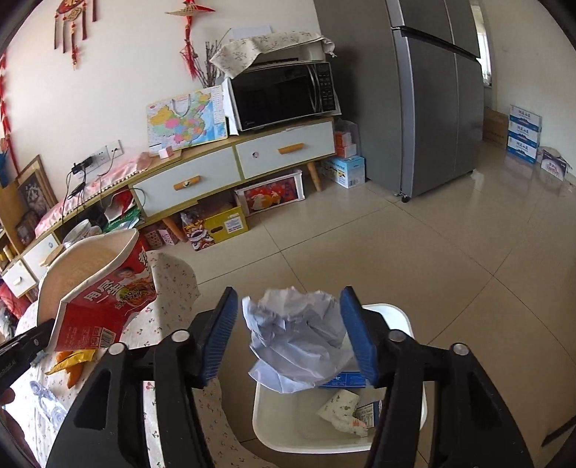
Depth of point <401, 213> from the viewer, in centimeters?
94.0 cm
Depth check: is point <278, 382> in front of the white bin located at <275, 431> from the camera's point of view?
yes
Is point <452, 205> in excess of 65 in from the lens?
no
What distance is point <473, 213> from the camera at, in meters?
0.838 m
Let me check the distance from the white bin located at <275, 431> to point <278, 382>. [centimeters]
22.0 cm
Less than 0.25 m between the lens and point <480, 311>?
no
